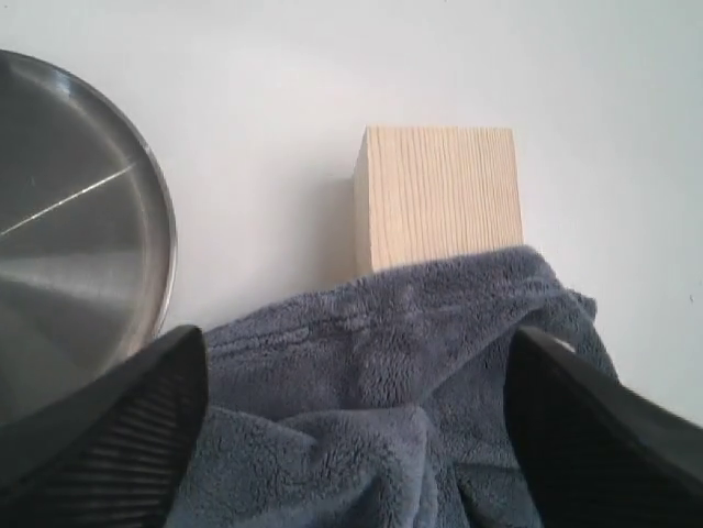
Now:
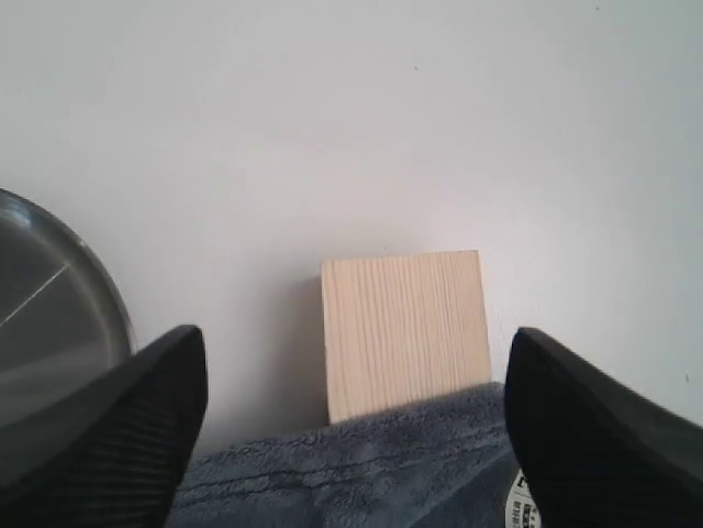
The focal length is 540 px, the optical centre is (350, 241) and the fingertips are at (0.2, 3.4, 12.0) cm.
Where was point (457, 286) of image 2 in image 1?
[492, 160]
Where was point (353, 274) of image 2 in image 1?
[396, 140]
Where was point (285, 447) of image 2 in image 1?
[326, 296]
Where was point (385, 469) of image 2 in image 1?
[424, 310]
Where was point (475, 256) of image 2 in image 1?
[509, 134]
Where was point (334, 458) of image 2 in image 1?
[376, 299]
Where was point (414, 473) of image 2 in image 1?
[451, 319]
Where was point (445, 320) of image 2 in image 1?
[481, 189]
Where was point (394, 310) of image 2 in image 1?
[434, 175]
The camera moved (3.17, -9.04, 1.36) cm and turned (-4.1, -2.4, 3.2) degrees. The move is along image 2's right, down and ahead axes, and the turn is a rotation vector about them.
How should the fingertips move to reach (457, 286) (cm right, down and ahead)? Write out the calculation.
Match in image 1: (492, 160)
Lens distortion: small
With the camera's turn undone = (492, 160) rotated by (4.1, 2.4, -3.2) degrees = (513, 110)
Shift in y = 110 - 286 = -176 px
Pixels from centre = 110 - 241 = -131 px
Depth = (focal length × move down - pixels from centre × move ahead) / shift = (540 × (-9.04) - (-131) × 1.36) / (-176) = (-4881.6 - (-178.16)) / (-176) = -4703.44 / (-176) = 26.7 cm
Right of the camera = (x - centre x) × depth / focal length = (457 - 350) × 26.7 / 540 = 5.3 cm
Down from the camera = (y - centre y) × depth / focal length = (286 - 241) × 26.7 / 540 = 2.2 cm
From the fingertips = (right, down, depth) - fingertips = (5.3, 2.2, 26.7) - (0.2, 3.4, 12.0) = (5.1, -1.2, 14.7) cm
Between the fingers? no
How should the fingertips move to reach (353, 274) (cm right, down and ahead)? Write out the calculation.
Match in image 1: (396, 140)
Lens distortion: small
With the camera's turn undone = (396, 140) rotated by (4.1, 2.4, -3.2) degrees = (413, 96)
Shift in y = 96 - 274 = -178 px
Pixels from centre = 96 - 241 = -145 px
Depth = (focal length × move down - pixels from centre × move ahead) / shift = (540 × (-9.04) - (-145) × 1.36) / (-178) = (-4881.6 - (-197.2)) / (-178) = -4684.4 / (-178) = 26.3 cm
Right of the camera = (x - centre x) × depth / focal length = (353 - 350) × 26.3 / 540 = 0.1 cm
Down from the camera = (y - centre y) × depth / focal length = (274 - 241) × 26.3 / 540 = 1.6 cm
From the fingertips = (right, down, depth) - fingertips = (0.1, 1.6, 26.3) - (0.2, 3.4, 12.0) = (-0.1, -1.8, 14.3) cm
Between the fingers? no
